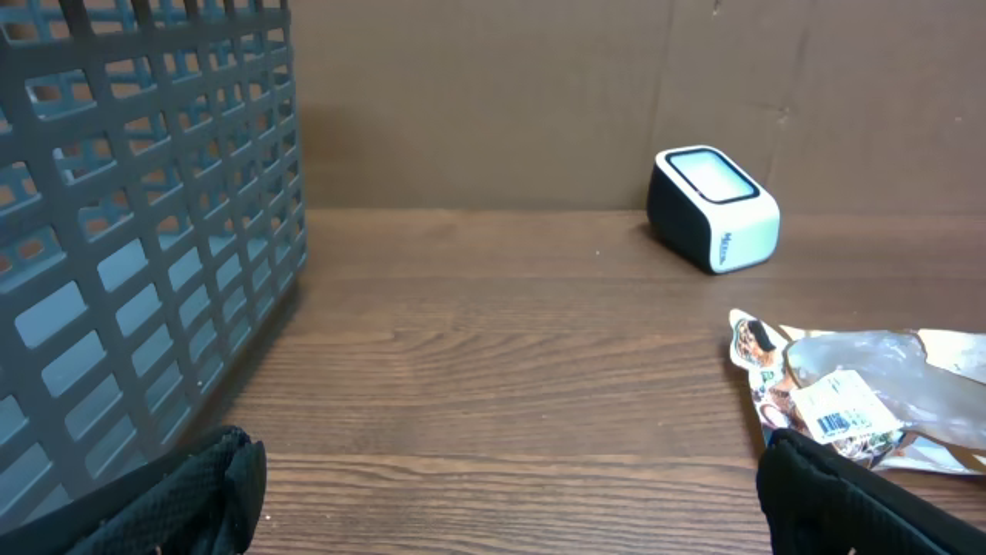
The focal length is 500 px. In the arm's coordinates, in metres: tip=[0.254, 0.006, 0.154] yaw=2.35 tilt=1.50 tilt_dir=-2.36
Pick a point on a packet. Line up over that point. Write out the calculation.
Packet: pixel (878, 392)
Where the gripper would land: below the image
Gap right in the image ≈ 0.228 m
Gap up in the image ≈ 0.156 m
Image right, in the arm's axes = (cos(yaw), sin(yaw)) = (cos(2.35), sin(2.35)) = (-0.703, 0.711)
Image up, in the arm's axes = (-sin(yaw), cos(yaw)) = (-0.711, -0.703)
Move = gap right · image right + gap up · image up = 0.228 · (-0.703, 0.711) + 0.156 · (-0.711, -0.703) = (-0.271, 0.052) m
New position = tip + move = (0.254, 0.006) + (-0.271, 0.052) = (-0.017, 0.058) m
Distance to move = √((-0.271)² + 0.052²) = 0.276 m
Lined up to begin with (within 0.02 m)? 0.276 ≥ 0.02, so no
